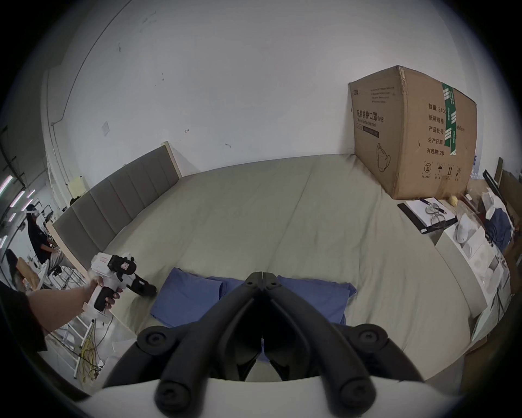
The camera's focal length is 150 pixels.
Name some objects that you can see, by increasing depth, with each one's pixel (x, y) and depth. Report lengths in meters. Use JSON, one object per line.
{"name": "dark blue cloth", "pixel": [331, 299], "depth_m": 0.259}
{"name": "blue folded cloth", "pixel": [184, 298], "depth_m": 0.317}
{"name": "dark blue cloth", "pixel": [184, 298], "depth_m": 0.317}

